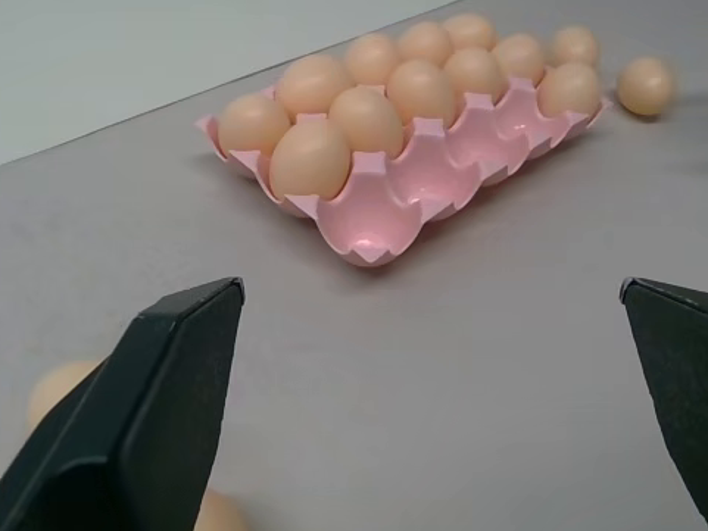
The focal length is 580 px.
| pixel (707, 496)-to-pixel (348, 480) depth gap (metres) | 0.115 |
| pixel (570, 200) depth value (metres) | 0.317 |
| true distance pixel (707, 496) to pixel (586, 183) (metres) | 0.278 |
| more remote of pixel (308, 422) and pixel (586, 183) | pixel (586, 183) |
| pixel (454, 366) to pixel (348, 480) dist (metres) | 0.064 |
